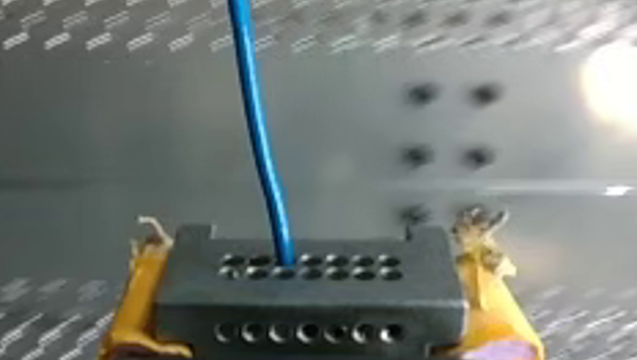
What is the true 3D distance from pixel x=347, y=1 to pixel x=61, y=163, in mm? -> Around 164 millimetres.
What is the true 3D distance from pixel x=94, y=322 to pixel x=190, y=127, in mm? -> Around 117 millimetres.
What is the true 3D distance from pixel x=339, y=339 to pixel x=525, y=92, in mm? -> Around 321 millimetres.
